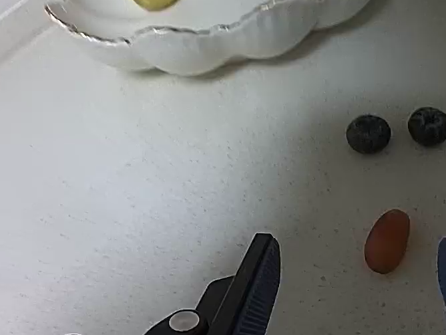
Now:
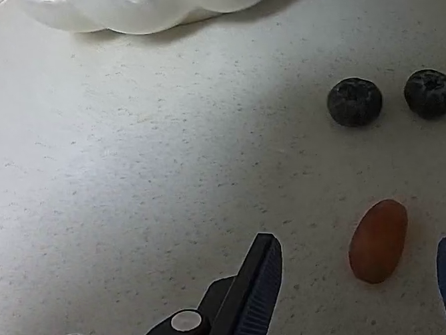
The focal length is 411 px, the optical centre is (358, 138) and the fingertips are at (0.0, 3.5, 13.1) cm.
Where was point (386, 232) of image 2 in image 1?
[393, 236]
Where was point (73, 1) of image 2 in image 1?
[137, 49]
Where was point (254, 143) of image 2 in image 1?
[287, 167]
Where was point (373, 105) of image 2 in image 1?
[383, 136]
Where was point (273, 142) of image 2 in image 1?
[303, 166]
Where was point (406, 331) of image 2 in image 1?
[407, 332]
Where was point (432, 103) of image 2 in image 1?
[430, 134]
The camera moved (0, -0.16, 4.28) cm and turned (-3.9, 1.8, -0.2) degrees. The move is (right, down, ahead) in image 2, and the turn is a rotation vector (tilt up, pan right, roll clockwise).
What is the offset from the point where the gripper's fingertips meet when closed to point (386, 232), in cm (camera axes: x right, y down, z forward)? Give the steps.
Match in image 1: (393, 236)
Lens distortion: small
Corrected for the turn = (393, 236) rotated by (3.9, -1.8, 0.2) degrees = (379, 207)
Parallax in y = 207 − 232 = -25 px
Pixels from centre = 207 − 138 = 69 px
Depth = (focal length × move down − pixels from centre × move ahead) ÷ parallax = (411 × (-0.16) − 69 × 4.28) ÷ (-25) = (-65.76 − 295.32) ÷ (-25) = -361.08 ÷ (-25) = 14.4 cm
Right of the camera = (x − centre x) × depth ÷ focal length = (386 − 358) × 14.4 ÷ 411 = 1.0 cm
Down from the camera = (y − centre y) × depth ÷ focal length = (232 − 138) × 14.4 ÷ 411 = 3.3 cm
From the fingertips = (right, down, depth) − fingertips = (1.0, 3.3, 14.4) − (0.0, 3.5, 13.1) = (1.0, -0.2, 1.3) cm
Would the fingertips close on that exact spot? maybe
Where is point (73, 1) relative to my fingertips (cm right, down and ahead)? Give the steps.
Match in image 1: (137, 49)
Lens distortion: too large to triangulate
Estimated depth ≈ 13.7 cm
Right of the camera ≈ -12.1 cm
Down from the camera ≈ -5.8 cm
From the fingertips = (right, down, depth) − fingertips = (-12.1, -5.8, 13.7) − (0.0, 3.5, 13.1) = (-12.1, -9.3, 0.6) cm
Would the fingertips close on that exact spot? no
